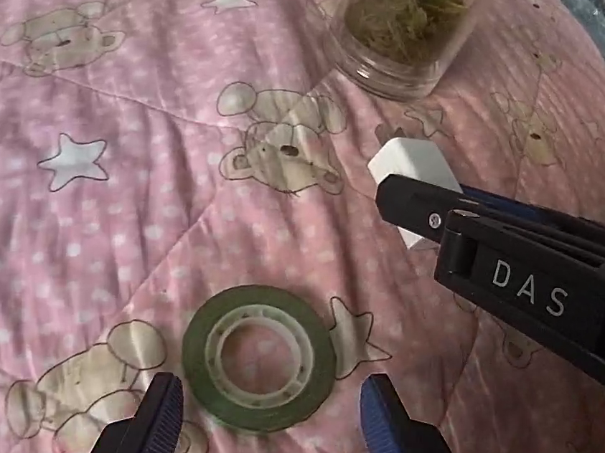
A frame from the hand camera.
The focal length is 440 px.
1. If the robot kept only the left half of the image, would the eraser still be visible?
No.
2. If the photo is cropped starting at the upper edge, would the tape roll be removed before the eraser?
No.
3. Rotating the picture 90 degrees counterclockwise, which would sit farther left, the tape roll or the eraser?
The eraser.
4. From the camera's view, to catch the eraser before it topples sideways into the tape roll, put the support on its right or left side?
Left.
